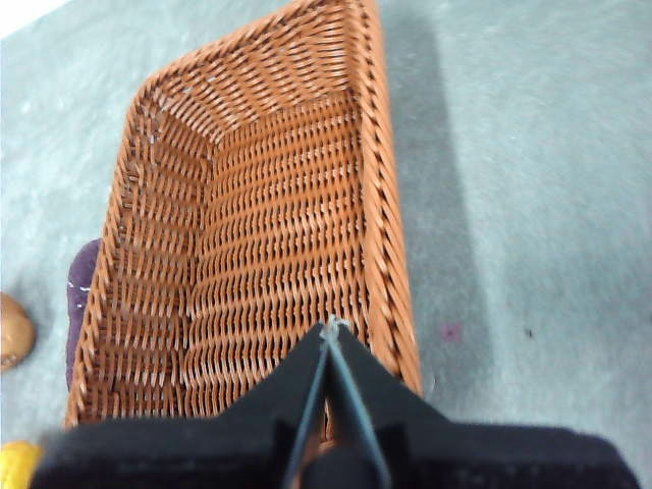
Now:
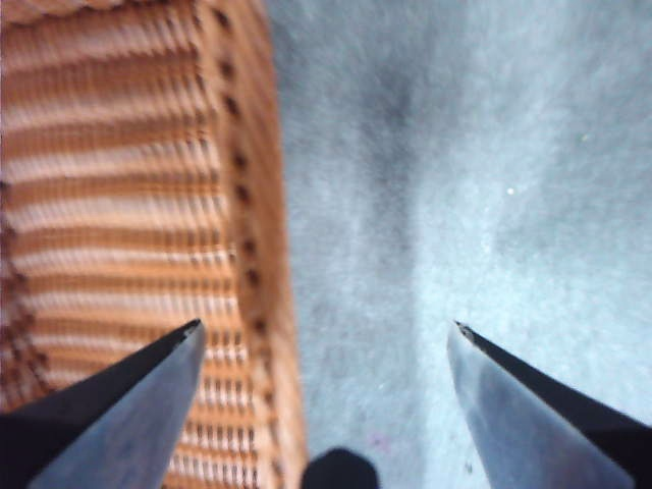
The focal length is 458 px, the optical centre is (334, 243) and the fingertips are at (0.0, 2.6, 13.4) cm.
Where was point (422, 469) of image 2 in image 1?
[490, 346]
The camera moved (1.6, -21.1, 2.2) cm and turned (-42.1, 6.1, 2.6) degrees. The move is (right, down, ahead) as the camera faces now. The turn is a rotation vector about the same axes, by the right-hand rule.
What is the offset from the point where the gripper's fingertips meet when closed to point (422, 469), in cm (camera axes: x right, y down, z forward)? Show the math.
In image 1: (490, 346)
Lens distortion: small
Corrected for the turn = (490, 346) rotated by (42.1, -6.1, -2.6) degrees = (447, -21)
Parallax in y = -21 − 469 = -490 px
Pixels from centre = -21 − 243 = -264 px
Depth = (focal length × move down − pixels from centre × move ahead) / parallax = (458 × (-21.1) − (-264) × 2.2) / (-490) = (-9663.8 − (-580.8)) / (-490) = -9083 / (-490) = 18.5 cm
Right of the camera = (x − centre x) × depth / focal length = (422 − 334) × 18.5 / 458 = 3.6 cm
Down from the camera = (y − centre y) × depth / focal length = (469 − 243) × 18.5 / 458 = 9.1 cm
Offset = (right, down, depth) − fingertips = (3.6, 9.1, 18.5) − (0.0, 2.6, 13.4) = (3.6, 6.5, 5.1) cm
Between the fingers? no
